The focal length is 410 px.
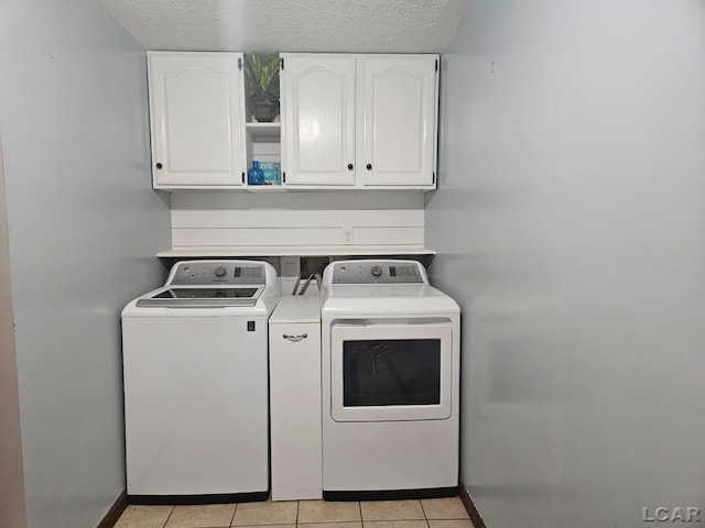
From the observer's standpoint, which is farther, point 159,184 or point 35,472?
point 159,184

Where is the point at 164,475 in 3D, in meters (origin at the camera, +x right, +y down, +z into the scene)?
(-0.88, 0.99, 1.91)

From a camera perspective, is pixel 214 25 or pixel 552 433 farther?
pixel 214 25

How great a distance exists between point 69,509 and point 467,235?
1915 mm

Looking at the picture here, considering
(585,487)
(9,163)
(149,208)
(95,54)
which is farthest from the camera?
(149,208)

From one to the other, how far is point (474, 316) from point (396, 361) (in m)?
0.42

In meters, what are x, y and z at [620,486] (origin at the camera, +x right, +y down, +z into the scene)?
(0.59, 0.49, 0.91)

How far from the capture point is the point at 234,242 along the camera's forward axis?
268 cm

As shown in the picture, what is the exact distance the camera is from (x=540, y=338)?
1.23m

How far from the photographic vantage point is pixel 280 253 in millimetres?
2467

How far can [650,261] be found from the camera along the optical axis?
814 millimetres

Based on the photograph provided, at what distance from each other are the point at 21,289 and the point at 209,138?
1.29 m

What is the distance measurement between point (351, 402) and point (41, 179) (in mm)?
1494

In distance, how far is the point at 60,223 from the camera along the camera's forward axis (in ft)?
4.75

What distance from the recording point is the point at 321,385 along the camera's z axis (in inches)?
75.7

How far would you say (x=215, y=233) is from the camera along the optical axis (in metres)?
2.65

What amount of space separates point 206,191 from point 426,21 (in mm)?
1613

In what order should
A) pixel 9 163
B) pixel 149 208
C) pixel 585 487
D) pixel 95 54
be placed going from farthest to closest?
1. pixel 149 208
2. pixel 95 54
3. pixel 9 163
4. pixel 585 487

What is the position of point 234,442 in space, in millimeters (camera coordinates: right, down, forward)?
(-554, 837, 1913)

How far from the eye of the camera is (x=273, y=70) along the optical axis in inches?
90.0

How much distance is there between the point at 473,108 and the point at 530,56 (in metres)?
0.52

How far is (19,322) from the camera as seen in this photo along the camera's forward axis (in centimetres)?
126
